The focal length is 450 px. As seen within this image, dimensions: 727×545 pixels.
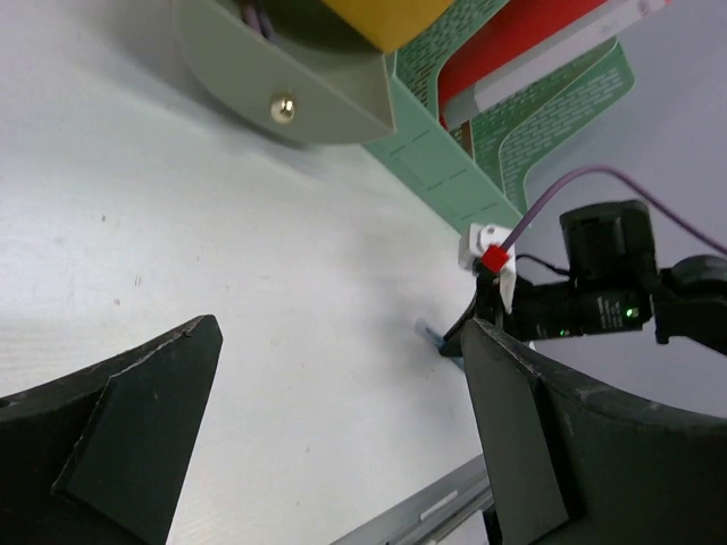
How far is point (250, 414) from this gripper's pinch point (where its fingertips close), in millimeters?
198

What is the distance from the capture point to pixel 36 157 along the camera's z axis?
265 mm

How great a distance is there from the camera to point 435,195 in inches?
24.07

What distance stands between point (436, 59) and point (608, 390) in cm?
58.0

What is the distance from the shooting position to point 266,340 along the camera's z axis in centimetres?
34.7

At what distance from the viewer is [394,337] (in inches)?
18.48

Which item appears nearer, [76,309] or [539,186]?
[76,309]

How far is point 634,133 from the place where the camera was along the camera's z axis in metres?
0.732

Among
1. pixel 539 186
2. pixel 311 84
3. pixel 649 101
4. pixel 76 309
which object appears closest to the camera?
pixel 76 309

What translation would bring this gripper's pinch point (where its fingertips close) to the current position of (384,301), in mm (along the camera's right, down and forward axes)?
(37, 10, 327)

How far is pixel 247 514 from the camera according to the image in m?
0.290

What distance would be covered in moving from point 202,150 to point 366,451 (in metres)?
0.289

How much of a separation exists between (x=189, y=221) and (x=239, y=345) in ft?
0.324

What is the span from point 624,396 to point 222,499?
0.269m

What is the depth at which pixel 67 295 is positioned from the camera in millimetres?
253

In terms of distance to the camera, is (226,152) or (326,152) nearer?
(226,152)

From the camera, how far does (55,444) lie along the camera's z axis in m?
0.070

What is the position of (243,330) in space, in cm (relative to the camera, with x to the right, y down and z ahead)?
(-8.3, 4.1, 33.5)

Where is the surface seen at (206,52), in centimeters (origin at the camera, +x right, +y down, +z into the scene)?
(-10.6, -16.0, 31.6)

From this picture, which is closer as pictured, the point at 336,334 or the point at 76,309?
the point at 76,309

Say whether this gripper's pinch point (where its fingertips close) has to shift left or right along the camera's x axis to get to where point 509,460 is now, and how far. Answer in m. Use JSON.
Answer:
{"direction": "right", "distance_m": 0.042}

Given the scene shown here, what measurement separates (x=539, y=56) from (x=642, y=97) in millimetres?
399

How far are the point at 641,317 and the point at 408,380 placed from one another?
221 millimetres

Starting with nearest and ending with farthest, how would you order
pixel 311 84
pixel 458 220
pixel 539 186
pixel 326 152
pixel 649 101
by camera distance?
pixel 311 84, pixel 326 152, pixel 458 220, pixel 649 101, pixel 539 186

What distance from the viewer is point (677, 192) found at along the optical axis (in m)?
0.693

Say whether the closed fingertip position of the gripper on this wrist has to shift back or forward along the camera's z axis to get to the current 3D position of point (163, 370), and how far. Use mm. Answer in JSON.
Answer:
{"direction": "back", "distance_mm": 41}

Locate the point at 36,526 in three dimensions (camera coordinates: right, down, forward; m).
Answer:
(-0.050, 0.040, 0.070)
